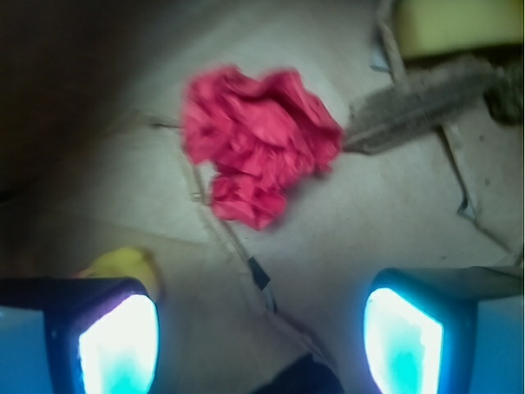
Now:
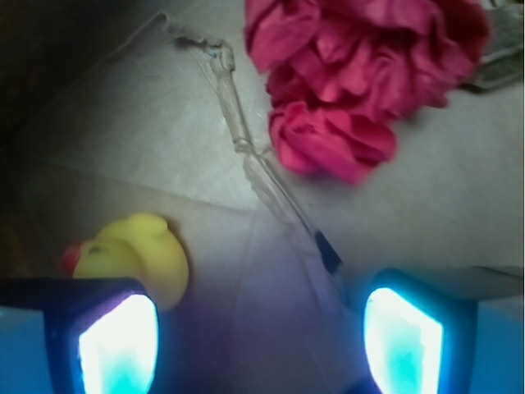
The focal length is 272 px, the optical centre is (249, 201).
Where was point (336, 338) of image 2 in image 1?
[268, 336]
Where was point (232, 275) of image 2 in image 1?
[191, 291]
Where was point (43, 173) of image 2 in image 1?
[50, 216]
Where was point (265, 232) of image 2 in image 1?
[214, 259]
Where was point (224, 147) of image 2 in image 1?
[184, 198]
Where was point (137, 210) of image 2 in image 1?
[121, 244]
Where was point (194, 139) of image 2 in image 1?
[163, 192]
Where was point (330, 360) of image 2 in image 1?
[265, 354]
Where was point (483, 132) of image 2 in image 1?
[372, 183]
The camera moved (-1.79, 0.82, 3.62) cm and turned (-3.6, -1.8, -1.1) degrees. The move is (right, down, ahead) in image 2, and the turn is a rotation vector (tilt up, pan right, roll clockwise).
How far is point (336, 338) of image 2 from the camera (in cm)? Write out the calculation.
In image 1: (268, 336)
Lens distortion: small
With the camera's turn undone = (268, 336) rotated by (3.6, 1.8, 1.1) degrees = (274, 316)
Shift in x = 274 - 336 = -62 px
Pixels from centre = 274 - 249 = 25 px
Depth = (focal length * move right - pixels from centre * move ahead) / shift = (272 * (-1.79) - 25 * 3.62) / (-62) = (-486.88 - 90.5) / (-62) = -577.38 / (-62) = 9.3 cm
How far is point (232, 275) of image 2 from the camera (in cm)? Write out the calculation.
In image 1: (191, 291)
Lens distortion: small
With the camera's turn undone = (191, 291) rotated by (3.6, 1.8, 1.1) degrees = (199, 271)
Shift in x = 199 - 232 = -33 px
Pixels from centre = 199 - 249 = -50 px
Depth = (focal length * move right - pixels from centre * move ahead) / shift = (272 * (-1.79) - (-50) * 3.62) / (-33) = (-486.88 - (-181)) / (-33) = -305.88 / (-33) = 9.3 cm
